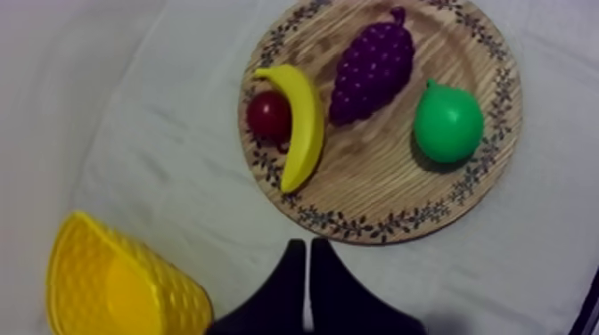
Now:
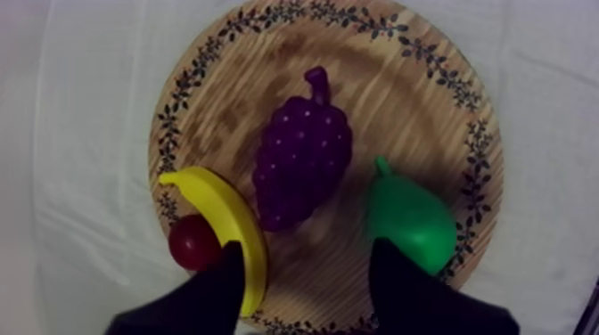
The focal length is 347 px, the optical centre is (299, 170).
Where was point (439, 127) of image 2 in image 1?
[476, 69]
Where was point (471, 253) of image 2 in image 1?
[494, 164]
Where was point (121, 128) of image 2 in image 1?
[232, 41]
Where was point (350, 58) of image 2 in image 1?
[421, 19]
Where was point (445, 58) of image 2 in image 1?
[484, 27]
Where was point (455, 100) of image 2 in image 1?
[489, 53]
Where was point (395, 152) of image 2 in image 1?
[441, 82]
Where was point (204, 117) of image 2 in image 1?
[306, 38]
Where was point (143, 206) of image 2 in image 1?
[227, 99]
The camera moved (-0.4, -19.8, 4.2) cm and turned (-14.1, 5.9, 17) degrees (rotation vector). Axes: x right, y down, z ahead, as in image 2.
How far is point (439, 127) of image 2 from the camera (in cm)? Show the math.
In image 1: (476, 69)
Lens distortion: too large to triangulate
Depth by eye ≈ 25.6 cm
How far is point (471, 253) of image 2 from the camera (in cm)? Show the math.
In image 1: (494, 164)
Lens distortion: too large to triangulate
Depth by eye ≈ 25.6 cm
